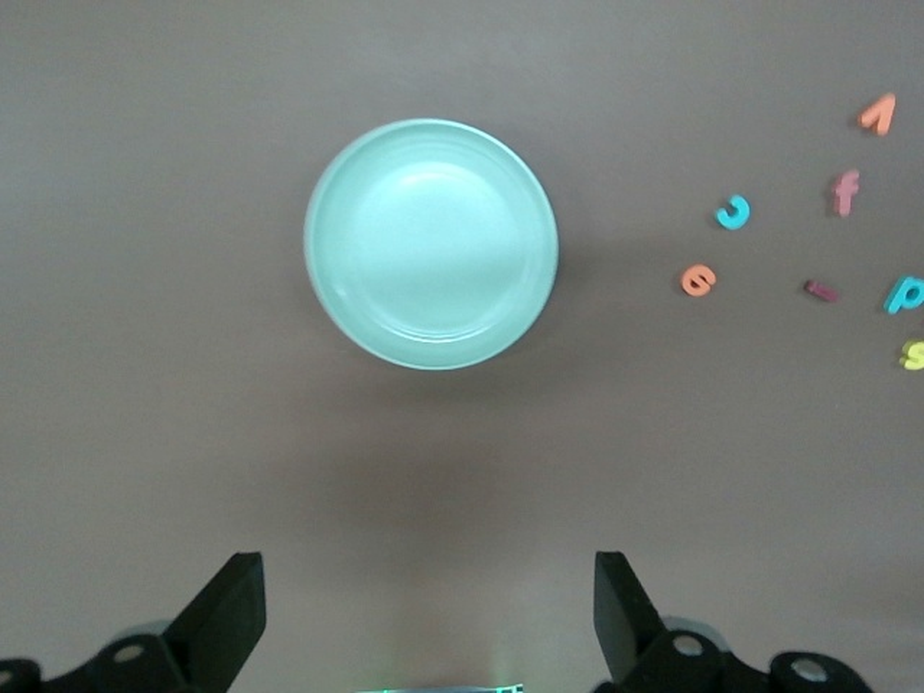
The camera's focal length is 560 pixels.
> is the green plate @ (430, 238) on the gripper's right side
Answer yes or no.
No
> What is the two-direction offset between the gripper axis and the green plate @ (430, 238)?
Move 1.9 cm left and 12.9 cm up.
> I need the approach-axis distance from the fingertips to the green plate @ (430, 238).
Roughly 30.6 cm ahead of the tips.
